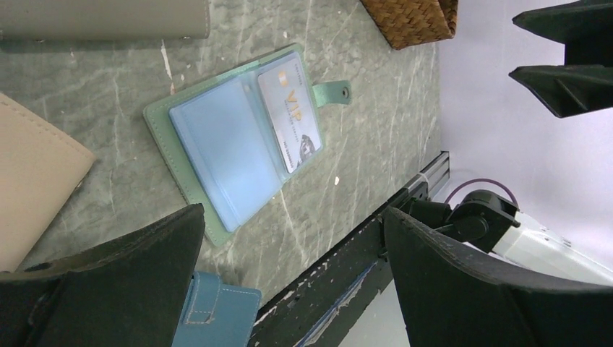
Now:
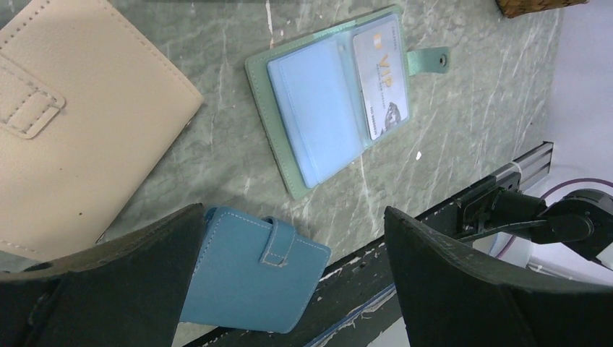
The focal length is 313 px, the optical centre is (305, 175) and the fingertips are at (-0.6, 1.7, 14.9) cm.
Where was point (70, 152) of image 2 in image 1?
out of view
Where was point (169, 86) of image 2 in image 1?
[47, 148]
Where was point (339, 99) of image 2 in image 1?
[251, 138]
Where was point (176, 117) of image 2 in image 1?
[63, 181]
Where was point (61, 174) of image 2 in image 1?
out of view
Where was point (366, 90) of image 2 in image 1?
[278, 126]
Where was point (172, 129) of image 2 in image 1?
[58, 195]
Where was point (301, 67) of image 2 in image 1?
[206, 111]
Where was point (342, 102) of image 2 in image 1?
[254, 140]
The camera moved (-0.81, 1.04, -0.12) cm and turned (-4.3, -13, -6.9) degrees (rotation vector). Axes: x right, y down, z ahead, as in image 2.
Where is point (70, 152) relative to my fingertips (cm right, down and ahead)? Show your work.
Same point in image 1: out of view, so can't triangulate
Estimated depth ~ 13.0 cm
Right of the camera ~ -9.9 cm
Down from the camera ~ -0.9 cm
Offset = (right, down, depth) - fingertips = (-9.9, -0.9, 13.0) - (-0.6, 1.7, 14.9) = (-9.3, -2.6, -1.9) cm
Between the fingers? no
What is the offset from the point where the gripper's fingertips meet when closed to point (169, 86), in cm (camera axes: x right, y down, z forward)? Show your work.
Same point in image 1: (47, 148)
Lens distortion: small
Corrected for the turn = (47, 148) rotated by (4.3, 13, 6.9) degrees = (152, 106)
Parallax in y = 106 - 86 = 20 px
Pixels from centre = 106 - 175 = -69 px
Depth = (focal length * move down - pixels from centre * move ahead) / parallax = (313 * 1.04 - (-69) * (-0.12)) / 20 = (325.52 - 8.28) / 20 = 317.24 / 20 = 15.9 cm
Right of the camera = (x - centre x) * depth / focal length = (169 - 305) * 15.9 / 313 = -6.9 cm
Down from the camera = (y - centre y) * depth / focal length = (86 - 175) * 15.9 / 313 = -4.5 cm
Offset = (right, down, depth) - fingertips = (-6.9, -4.5, 15.9) - (-0.6, 1.7, 14.9) = (-6.3, -6.2, 1.0) cm
Between the fingers? no
